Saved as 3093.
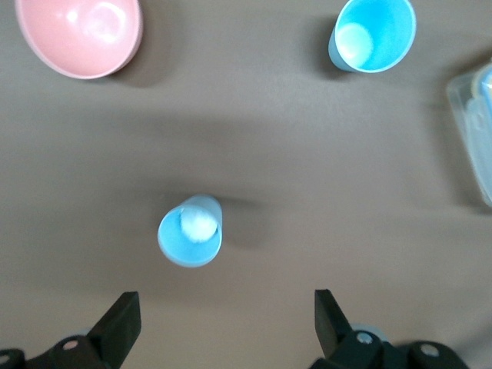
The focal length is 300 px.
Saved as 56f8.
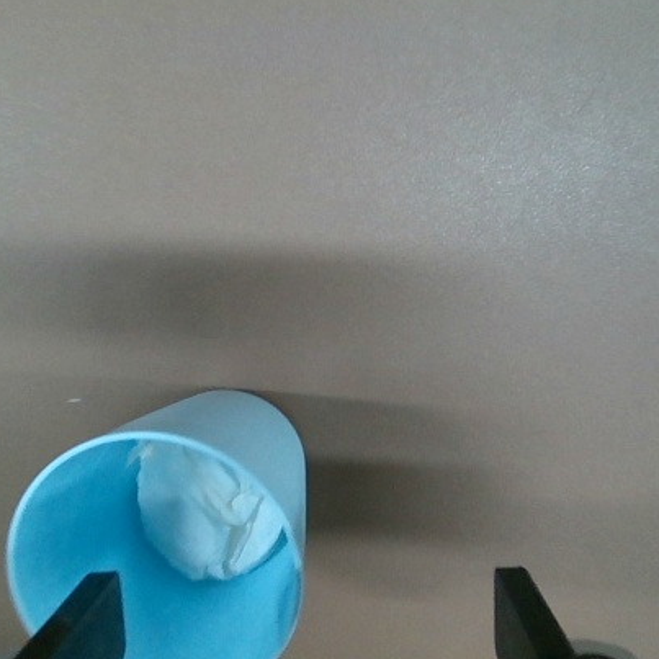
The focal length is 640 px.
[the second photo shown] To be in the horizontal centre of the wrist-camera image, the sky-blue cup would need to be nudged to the right.
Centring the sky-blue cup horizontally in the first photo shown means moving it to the left.
